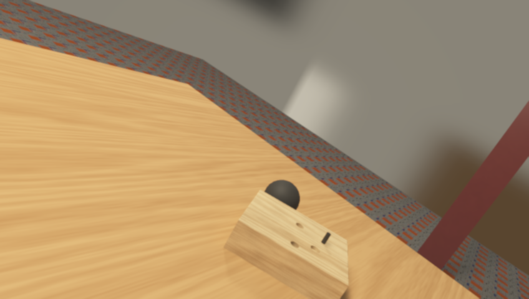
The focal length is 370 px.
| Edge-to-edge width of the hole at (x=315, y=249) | 0.4 inches |
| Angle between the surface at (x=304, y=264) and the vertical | 1° |
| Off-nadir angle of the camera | 75° |
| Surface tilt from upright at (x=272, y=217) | 90° |
